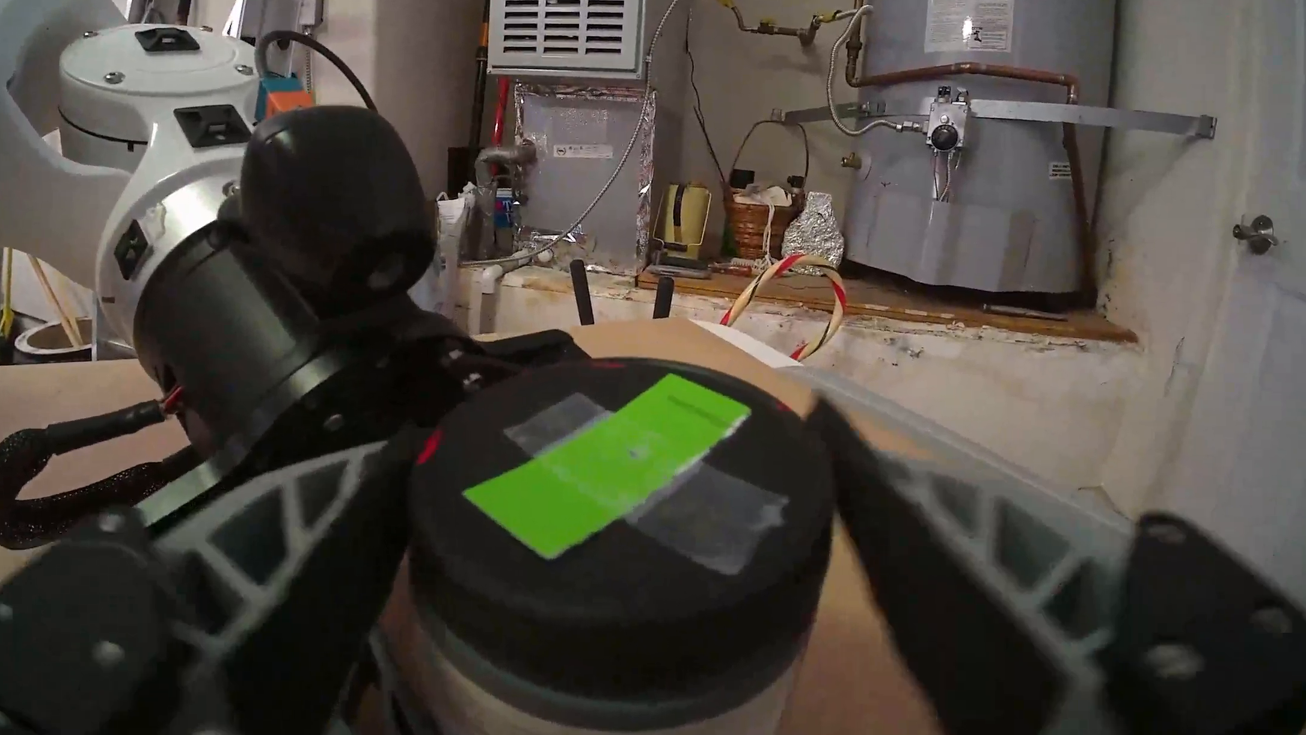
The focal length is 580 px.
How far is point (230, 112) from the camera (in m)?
0.192
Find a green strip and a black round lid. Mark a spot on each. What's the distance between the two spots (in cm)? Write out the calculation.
Green strip: pixel (570, 492), depth ≈ 8.8 cm
Black round lid: pixel (618, 616), depth ≈ 7.2 cm
Difference across the image ≈ 1.3 cm
Depth difference = 8.8 − 7.2 = 1.6 cm
Total distance = √(difference across the image² + depth difference²) = √(1.3² + 1.6²) = 2.1 cm
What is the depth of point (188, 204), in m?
0.157
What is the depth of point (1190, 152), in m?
1.020
